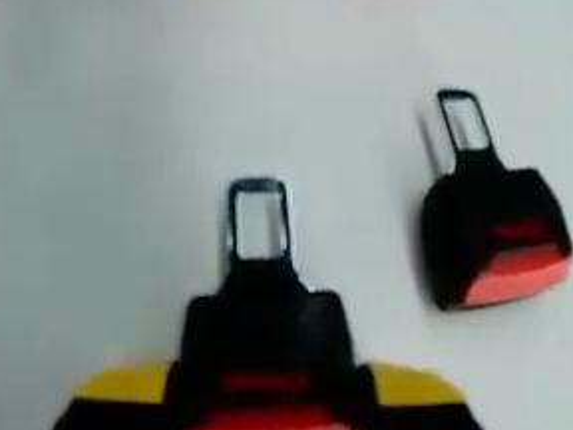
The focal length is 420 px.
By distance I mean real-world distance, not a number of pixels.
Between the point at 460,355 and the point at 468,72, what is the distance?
5.10 inches

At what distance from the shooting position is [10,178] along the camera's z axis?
0.506 feet

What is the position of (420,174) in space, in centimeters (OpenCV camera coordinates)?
(5.4, -1.6, 16.2)

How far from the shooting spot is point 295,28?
0.613 ft

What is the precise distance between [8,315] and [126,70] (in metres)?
0.119

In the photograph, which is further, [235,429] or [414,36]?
[414,36]

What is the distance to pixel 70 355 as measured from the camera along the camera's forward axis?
0.432ft

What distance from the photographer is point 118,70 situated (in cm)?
17.5

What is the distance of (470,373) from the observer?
0.445 feet

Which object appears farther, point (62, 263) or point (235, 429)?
point (62, 263)

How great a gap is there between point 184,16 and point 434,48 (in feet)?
0.412

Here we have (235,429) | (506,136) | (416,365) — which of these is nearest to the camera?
(235,429)

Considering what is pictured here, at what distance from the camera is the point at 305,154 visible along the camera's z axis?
16.3cm

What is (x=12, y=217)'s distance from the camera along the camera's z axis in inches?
5.83

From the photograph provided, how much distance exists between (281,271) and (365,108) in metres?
0.080

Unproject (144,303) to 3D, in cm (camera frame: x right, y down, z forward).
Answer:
(-4.9, 3.2, 14.0)

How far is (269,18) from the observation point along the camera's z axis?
18.9cm

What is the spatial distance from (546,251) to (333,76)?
11.4 centimetres

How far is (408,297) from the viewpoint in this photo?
145 mm

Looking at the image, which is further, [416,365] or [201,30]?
[201,30]

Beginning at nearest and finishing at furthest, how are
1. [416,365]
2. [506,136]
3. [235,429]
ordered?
[235,429]
[416,365]
[506,136]

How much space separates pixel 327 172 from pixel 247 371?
8.3 centimetres

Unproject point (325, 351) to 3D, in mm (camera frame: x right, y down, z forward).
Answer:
(11, 38, 113)
